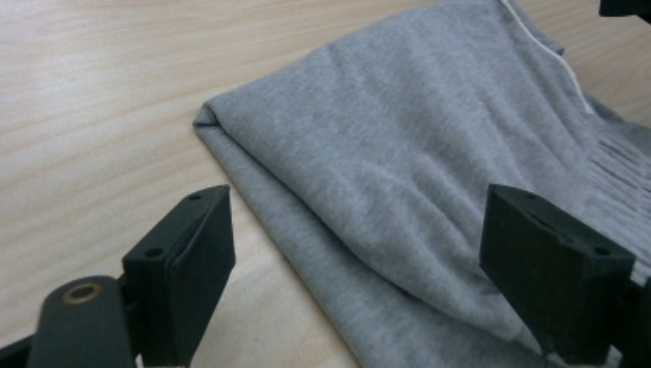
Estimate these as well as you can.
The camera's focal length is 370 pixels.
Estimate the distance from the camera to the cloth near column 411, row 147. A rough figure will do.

18 centimeters

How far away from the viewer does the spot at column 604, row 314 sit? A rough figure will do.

7 centimeters

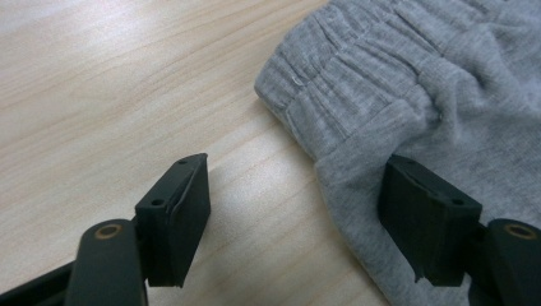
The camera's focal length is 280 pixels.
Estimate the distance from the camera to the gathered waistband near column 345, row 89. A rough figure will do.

9 centimeters

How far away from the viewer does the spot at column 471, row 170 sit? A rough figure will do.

10 centimeters

